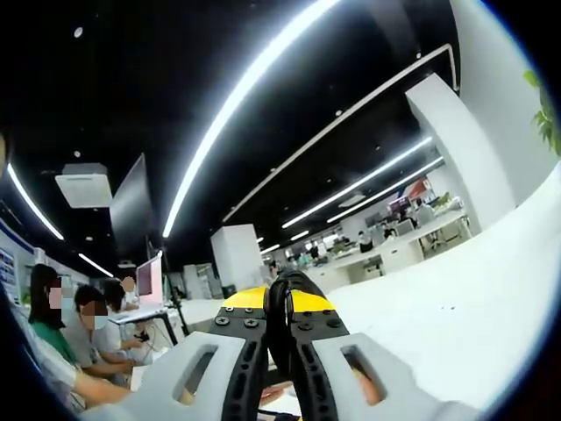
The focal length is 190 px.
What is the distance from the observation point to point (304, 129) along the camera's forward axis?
2.647 metres

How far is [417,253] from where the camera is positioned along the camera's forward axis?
5.707 feet

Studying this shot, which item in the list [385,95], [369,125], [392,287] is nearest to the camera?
[392,287]

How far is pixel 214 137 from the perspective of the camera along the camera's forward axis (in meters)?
2.042

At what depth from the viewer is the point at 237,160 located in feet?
9.743

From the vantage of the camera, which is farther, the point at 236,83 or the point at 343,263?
the point at 343,263

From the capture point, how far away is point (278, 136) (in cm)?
268.3

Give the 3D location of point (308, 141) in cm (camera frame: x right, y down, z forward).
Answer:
(48.7, -110.3, 281.3)

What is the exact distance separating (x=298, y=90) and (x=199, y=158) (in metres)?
1.580

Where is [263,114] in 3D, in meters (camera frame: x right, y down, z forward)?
(-0.202, -1.279, 2.238)

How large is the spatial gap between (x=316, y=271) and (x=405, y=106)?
324.2 centimetres

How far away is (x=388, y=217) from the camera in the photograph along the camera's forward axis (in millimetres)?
4157

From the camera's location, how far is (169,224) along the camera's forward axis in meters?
4.042

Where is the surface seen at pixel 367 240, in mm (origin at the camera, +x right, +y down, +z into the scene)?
(1474, 501, 2799)

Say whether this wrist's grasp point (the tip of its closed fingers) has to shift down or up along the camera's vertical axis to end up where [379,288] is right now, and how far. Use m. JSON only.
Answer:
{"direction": "down", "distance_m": 0.296}

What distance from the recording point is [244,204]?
4.375m

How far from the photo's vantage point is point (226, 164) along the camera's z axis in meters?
2.991

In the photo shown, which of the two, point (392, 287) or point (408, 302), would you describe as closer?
point (408, 302)

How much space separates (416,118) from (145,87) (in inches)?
152.21

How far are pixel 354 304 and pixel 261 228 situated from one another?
15.445 ft

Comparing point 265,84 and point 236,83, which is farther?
point 265,84

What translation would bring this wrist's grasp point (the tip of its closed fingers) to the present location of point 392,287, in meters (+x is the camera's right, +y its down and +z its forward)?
(0.462, 0.265, 0.493)

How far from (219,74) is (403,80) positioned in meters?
2.499

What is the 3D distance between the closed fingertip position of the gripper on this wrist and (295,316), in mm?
54

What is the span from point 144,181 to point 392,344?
39.20 inches

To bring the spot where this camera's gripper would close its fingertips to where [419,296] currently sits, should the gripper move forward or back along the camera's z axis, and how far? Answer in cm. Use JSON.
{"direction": "forward", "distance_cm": 26.9}

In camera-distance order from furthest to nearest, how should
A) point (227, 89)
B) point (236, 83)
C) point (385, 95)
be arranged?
point (385, 95) > point (227, 89) > point (236, 83)
